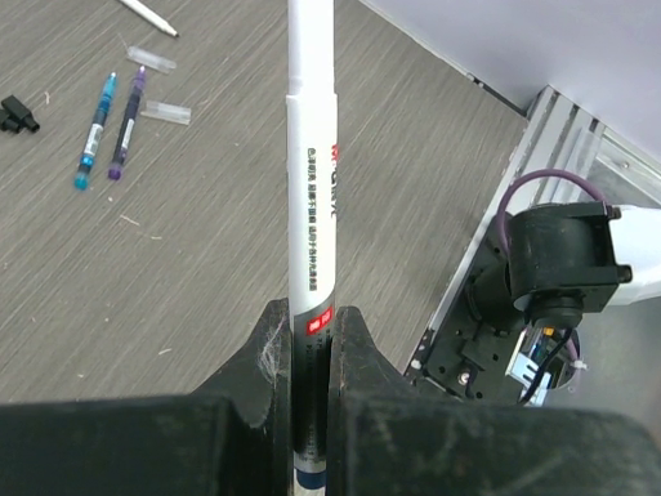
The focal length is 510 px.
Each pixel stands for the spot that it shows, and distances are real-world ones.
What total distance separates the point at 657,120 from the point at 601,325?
0.27 m

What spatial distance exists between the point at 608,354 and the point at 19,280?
54.1 cm

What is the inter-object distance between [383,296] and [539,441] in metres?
0.43

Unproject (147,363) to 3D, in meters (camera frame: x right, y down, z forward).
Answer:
(-0.140, 0.088, 0.378)

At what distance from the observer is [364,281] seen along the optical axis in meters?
0.46

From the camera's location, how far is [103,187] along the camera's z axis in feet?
1.37

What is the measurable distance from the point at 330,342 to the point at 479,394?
376 millimetres

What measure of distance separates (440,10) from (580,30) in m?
0.16

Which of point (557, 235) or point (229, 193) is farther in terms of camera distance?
point (229, 193)

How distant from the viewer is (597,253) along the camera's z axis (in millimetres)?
358

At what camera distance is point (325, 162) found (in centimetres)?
9.9

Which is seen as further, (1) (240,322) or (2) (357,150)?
(2) (357,150)

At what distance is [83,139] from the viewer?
42.8 cm

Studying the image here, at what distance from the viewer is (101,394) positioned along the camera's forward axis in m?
0.36

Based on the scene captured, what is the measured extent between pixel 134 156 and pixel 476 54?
0.45m

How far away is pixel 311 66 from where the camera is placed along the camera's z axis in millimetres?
94

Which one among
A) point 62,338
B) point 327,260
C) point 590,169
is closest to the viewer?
point 327,260

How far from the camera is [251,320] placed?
41.6 centimetres

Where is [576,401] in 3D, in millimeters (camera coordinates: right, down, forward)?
(234, 146, 482)

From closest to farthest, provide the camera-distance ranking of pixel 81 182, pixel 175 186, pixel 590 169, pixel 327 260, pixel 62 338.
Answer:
pixel 327 260 < pixel 62 338 < pixel 81 182 < pixel 175 186 < pixel 590 169

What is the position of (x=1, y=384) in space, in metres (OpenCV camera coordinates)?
(-0.231, 0.096, 0.344)

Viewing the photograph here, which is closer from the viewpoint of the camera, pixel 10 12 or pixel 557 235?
pixel 557 235

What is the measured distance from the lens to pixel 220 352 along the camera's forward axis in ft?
1.31
